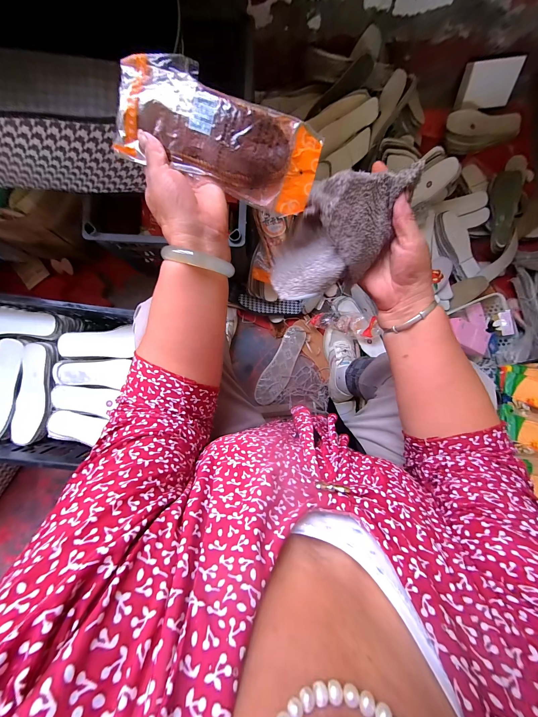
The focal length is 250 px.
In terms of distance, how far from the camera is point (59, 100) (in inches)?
20.19

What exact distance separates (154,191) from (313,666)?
356mm

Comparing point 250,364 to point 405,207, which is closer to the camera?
point 405,207

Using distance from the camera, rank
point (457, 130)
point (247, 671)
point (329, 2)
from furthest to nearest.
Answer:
point (457, 130) → point (329, 2) → point (247, 671)

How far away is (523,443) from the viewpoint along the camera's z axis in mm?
450

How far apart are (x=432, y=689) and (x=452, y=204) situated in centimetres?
104.8

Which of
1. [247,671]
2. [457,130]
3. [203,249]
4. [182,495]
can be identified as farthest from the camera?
[457,130]

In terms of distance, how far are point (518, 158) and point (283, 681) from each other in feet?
4.364

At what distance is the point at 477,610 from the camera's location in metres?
0.155

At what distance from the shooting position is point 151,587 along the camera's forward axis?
0.144 meters

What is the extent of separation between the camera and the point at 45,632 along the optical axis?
0.372ft

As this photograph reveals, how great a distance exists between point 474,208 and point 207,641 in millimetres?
1102

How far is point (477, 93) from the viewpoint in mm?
762

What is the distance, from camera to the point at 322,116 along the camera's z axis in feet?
2.241

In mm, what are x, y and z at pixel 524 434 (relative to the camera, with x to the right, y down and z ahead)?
(458, 136, 453)

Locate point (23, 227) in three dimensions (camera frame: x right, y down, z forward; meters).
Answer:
(-0.557, -0.297, 0.574)

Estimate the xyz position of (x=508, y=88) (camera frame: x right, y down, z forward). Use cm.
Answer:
(73.7, -82.9, 77.8)

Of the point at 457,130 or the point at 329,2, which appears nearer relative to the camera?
the point at 329,2

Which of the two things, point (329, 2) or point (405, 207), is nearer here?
point (405, 207)

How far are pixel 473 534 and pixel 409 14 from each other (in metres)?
1.087

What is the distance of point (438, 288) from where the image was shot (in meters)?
0.776

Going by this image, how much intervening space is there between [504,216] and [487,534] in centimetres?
93.5

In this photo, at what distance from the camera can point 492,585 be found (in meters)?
0.171
